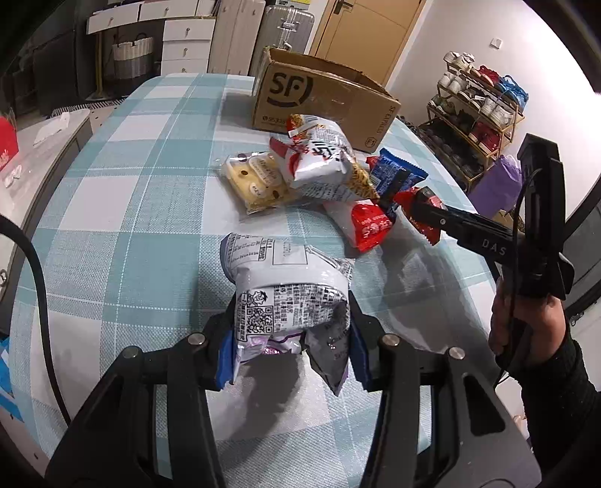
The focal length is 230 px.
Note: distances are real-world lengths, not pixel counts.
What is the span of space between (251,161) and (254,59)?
1.756 metres

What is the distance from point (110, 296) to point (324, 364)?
14.6cm

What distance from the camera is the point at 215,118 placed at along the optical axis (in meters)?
0.278

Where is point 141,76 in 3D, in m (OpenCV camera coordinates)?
(-1.229, -1.272, 1.161)

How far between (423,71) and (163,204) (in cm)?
305.8

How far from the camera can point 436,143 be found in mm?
1755

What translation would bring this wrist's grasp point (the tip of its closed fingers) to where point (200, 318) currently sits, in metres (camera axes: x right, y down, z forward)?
(-0.061, 0.018, 0.002)

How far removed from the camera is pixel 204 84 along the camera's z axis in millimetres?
362

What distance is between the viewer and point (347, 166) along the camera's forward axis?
177 millimetres

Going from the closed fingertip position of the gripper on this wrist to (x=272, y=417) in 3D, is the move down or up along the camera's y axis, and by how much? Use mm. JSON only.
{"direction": "down", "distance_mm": 74}

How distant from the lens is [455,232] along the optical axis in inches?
5.96

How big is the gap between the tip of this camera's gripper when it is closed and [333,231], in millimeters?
91

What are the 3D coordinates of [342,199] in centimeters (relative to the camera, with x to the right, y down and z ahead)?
(4.2, -3.3, 20.1)

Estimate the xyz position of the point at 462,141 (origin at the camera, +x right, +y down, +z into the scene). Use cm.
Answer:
(156.0, -88.6, 159.3)

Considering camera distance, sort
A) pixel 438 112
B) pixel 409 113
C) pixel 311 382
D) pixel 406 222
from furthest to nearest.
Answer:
1. pixel 409 113
2. pixel 438 112
3. pixel 406 222
4. pixel 311 382

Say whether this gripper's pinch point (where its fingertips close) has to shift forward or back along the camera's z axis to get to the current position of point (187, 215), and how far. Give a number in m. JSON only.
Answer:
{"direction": "forward", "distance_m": 0.043}

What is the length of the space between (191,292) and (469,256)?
340 mm

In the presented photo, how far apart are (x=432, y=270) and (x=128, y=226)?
0.295 metres

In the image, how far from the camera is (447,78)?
1403 millimetres

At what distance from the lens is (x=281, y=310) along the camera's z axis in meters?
0.089

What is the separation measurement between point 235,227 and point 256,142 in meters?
0.138

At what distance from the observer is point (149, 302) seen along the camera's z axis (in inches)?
4.95

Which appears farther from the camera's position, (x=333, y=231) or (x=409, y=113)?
(x=409, y=113)

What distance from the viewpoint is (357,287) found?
0.177m

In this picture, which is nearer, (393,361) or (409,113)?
(393,361)

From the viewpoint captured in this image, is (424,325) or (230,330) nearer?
(230,330)

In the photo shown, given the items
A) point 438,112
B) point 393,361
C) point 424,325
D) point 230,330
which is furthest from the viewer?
point 438,112
